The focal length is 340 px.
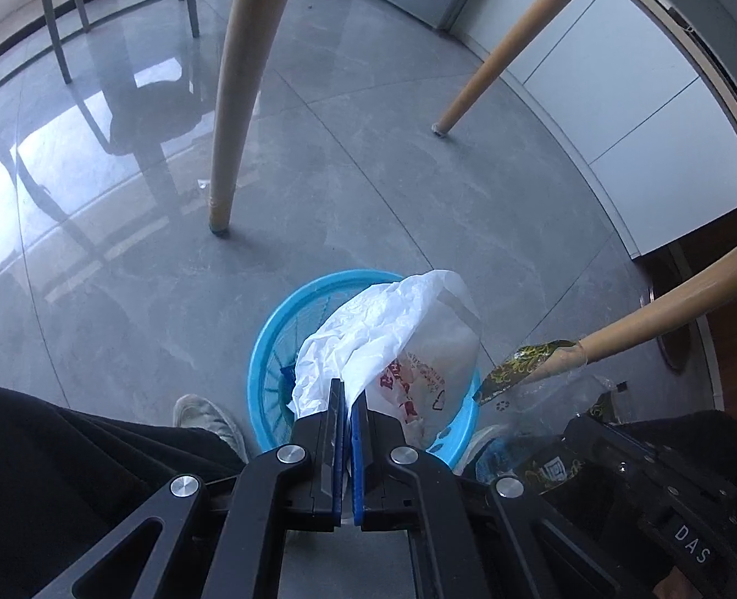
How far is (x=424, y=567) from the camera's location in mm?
47

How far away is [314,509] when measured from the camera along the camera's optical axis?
62 millimetres

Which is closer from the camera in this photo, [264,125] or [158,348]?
[158,348]

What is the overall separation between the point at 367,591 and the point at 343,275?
59.5cm

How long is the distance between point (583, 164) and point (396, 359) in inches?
49.05

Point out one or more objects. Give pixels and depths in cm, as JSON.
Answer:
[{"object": "blue plastic basket", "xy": [270, 329], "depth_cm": 32.6}]

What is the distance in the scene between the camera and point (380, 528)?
0.06 meters

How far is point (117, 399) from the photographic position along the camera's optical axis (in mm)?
443

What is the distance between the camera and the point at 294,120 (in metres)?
0.70

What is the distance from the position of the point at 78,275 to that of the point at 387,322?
0.66 metres

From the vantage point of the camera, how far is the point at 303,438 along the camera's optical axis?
8.5 cm

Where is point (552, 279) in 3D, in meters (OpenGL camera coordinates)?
(0.482, 0.053, -0.790)

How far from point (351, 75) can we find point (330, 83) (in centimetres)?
8.1

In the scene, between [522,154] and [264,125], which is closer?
[264,125]

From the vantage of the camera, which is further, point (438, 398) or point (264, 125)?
point (264, 125)

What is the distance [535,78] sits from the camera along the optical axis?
0.91 meters

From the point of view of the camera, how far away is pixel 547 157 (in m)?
0.95

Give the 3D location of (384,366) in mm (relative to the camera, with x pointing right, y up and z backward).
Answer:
(6, -23, -113)
